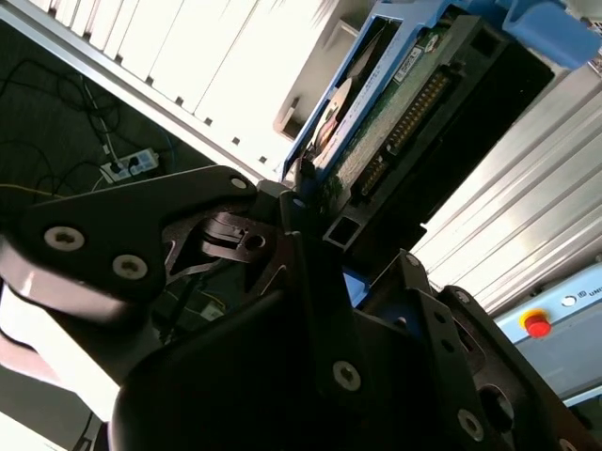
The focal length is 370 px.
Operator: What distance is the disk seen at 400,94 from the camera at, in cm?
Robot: Approximately 12.0 cm.
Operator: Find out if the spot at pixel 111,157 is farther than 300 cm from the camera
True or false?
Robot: false
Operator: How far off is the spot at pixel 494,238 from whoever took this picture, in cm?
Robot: It's 49.0 cm away.
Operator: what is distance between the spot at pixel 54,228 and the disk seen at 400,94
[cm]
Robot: Around 10.3 cm, point to point.
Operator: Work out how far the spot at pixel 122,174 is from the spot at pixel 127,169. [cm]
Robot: Around 2.9 cm, point to point.
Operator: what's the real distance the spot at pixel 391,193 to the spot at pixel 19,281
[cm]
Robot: Around 9.6 cm, point to point.
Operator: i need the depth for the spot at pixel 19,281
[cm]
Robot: It's 6.5 cm away.
